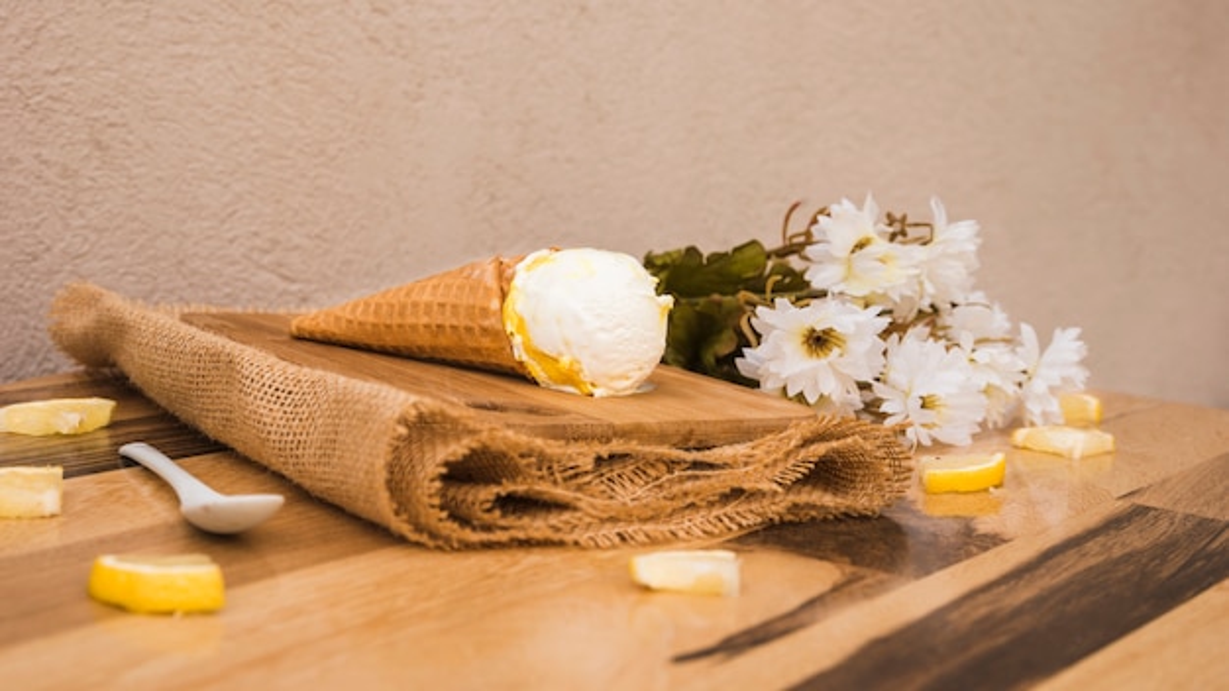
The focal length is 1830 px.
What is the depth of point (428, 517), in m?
0.66
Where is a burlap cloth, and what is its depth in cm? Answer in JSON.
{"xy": [470, 456], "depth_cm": 68.0}
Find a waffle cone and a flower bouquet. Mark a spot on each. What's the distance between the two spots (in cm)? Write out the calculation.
Waffle cone: pixel (428, 318), depth ≈ 84.8 cm
Flower bouquet: pixel (868, 324), depth ≈ 87.7 cm
Gap across the image ≈ 20.8 cm
Depth gap = 87.7 - 84.8 = 2.9 cm
Straight-line distance = √(gap across the image² + depth gap²) = √(20.8² + 2.9²) = 21.0 cm
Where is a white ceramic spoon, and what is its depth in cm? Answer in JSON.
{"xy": [203, 495], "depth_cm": 67.7}
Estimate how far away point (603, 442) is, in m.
0.72
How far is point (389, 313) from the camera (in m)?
0.87
